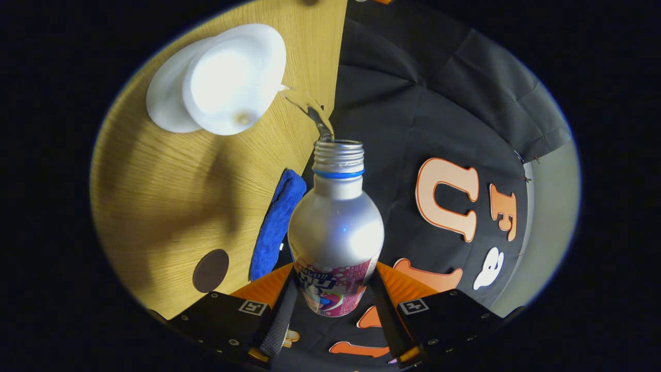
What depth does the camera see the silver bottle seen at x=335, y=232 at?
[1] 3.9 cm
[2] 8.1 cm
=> 2
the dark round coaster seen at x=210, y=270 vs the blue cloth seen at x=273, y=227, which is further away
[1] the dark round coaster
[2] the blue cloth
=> 2
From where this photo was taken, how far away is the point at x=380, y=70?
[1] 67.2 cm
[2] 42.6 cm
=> 2
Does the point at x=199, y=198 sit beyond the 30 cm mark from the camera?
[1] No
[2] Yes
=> 1
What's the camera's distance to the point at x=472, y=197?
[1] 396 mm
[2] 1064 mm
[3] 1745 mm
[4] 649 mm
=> 1
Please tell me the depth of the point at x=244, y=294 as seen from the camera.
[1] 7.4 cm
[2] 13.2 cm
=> 1
